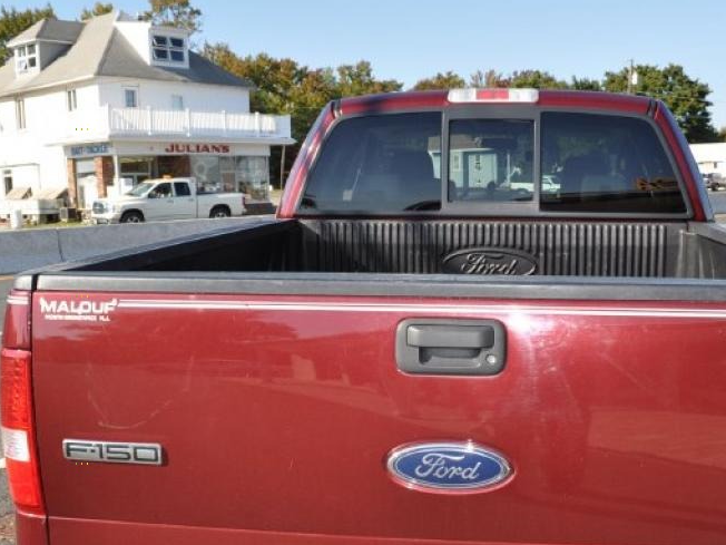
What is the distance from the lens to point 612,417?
6.65ft

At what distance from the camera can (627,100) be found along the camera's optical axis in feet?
14.9

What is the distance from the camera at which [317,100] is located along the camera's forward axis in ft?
221

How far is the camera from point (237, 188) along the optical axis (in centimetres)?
4821

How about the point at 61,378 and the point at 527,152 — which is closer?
the point at 61,378

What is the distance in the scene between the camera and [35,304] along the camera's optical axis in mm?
2287

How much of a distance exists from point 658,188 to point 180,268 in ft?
7.58

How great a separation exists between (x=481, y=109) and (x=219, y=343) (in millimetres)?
2688

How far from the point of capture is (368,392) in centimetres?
211

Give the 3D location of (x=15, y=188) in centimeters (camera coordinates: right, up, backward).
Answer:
(-1747, 415, -4893)

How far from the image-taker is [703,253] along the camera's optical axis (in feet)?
13.0

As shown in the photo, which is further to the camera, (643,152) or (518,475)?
(643,152)

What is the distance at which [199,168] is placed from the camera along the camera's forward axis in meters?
46.8

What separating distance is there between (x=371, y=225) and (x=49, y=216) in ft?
140

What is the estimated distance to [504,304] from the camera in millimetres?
2058

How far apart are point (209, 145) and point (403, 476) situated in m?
45.7

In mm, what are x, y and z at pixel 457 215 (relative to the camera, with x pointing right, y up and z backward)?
(445, 267, -4441)

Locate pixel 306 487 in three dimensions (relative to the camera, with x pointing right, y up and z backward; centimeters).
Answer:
(-13, -51, -220)

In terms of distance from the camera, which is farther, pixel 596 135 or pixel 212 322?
pixel 596 135

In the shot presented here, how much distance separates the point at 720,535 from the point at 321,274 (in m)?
1.09

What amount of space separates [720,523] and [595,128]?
9.23 feet
